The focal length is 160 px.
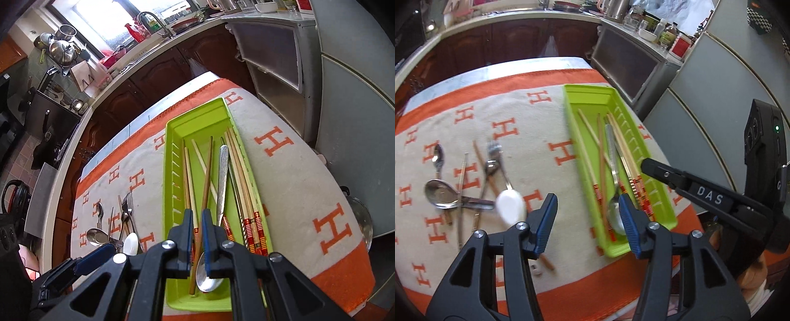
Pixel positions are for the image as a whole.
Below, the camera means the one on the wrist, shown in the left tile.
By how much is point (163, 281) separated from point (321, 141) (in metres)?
0.800

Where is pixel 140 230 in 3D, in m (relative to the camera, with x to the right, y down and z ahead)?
(-0.102, 0.123, 0.244)

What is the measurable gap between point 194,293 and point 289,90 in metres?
0.832

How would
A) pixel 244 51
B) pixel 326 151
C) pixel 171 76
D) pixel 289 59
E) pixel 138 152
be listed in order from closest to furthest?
pixel 138 152, pixel 289 59, pixel 326 151, pixel 244 51, pixel 171 76

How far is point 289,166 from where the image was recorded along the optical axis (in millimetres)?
184

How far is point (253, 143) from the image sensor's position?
23.1cm

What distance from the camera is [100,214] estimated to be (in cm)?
32.1

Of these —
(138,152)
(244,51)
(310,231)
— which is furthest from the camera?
(244,51)

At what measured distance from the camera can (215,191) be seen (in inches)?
8.34

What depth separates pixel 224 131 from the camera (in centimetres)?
26.9

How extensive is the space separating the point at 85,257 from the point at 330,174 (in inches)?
12.20

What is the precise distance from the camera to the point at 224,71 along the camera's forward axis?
97.6 centimetres

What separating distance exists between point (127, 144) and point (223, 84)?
0.317 metres

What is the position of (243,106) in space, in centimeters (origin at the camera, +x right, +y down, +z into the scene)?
(8.8, -10.6, 28.6)

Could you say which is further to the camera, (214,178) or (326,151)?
(326,151)

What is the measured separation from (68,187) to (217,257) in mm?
759

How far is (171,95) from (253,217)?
1.437 ft

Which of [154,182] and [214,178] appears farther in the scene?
[154,182]

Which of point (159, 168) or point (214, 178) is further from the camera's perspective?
point (159, 168)

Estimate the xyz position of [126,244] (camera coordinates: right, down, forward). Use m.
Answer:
(-0.120, 0.139, 0.217)

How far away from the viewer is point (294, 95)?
1.970ft

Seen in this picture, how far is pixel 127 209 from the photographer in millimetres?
279

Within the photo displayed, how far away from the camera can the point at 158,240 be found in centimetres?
21.7
